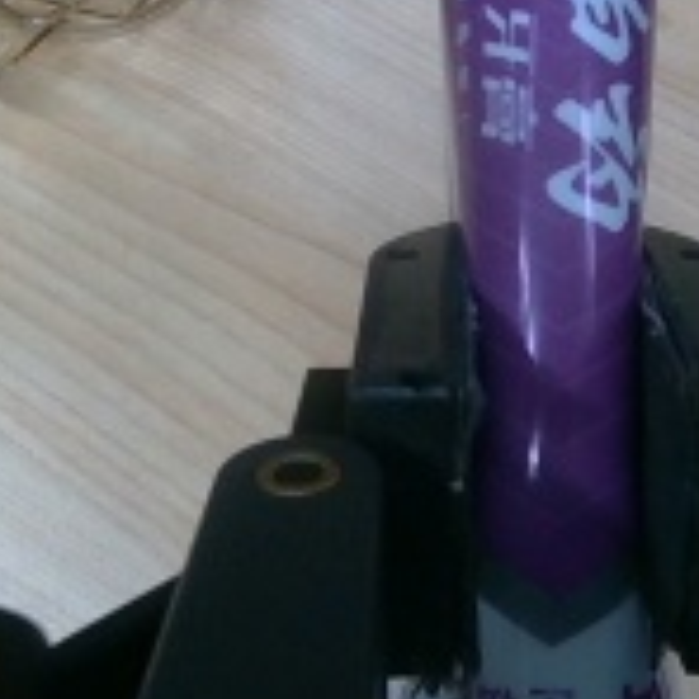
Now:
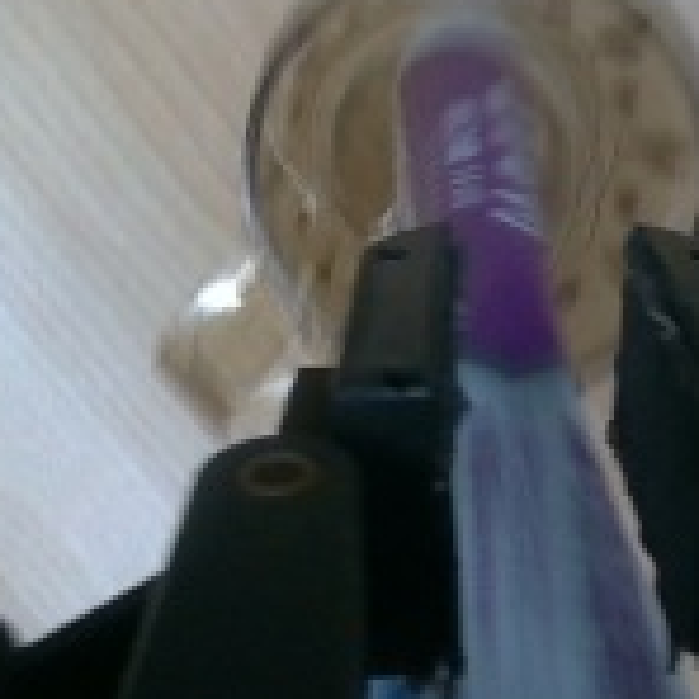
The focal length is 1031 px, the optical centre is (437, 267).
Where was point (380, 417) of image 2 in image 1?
on the gripper
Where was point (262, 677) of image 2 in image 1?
on the gripper
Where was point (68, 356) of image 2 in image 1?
out of view
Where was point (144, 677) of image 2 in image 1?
on the gripper
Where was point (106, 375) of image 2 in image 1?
out of view
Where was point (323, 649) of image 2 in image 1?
on the gripper
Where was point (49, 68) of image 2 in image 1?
out of view
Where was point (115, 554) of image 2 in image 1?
out of view
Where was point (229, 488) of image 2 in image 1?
on the gripper
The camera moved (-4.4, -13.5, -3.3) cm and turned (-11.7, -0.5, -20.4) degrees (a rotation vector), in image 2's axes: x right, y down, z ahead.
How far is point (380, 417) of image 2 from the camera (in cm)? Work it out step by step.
Same point in image 1: it moves with the camera, so can't triangulate
Depth ≈ 7.7 cm
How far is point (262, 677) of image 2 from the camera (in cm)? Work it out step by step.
Same point in image 1: it moves with the camera, so can't triangulate
Depth ≈ 5.5 cm
